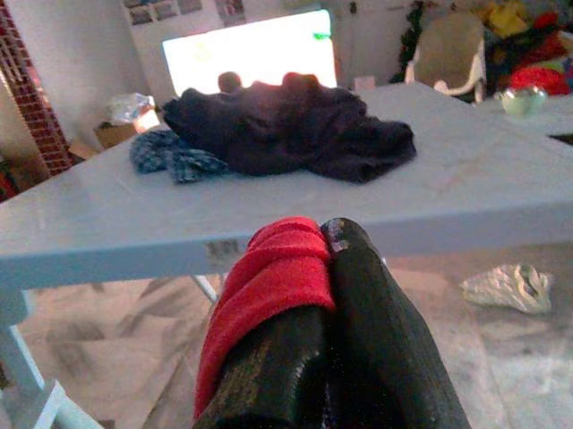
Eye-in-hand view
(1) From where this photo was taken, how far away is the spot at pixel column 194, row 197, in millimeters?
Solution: 406mm.
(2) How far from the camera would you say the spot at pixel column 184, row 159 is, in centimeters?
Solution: 45.9cm.
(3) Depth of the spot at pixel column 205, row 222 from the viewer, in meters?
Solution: 0.339m.
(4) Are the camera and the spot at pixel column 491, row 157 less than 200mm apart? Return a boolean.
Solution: False
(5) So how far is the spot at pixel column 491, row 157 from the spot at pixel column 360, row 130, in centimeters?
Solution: 14.0cm.
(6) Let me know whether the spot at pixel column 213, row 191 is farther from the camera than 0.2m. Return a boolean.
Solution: True
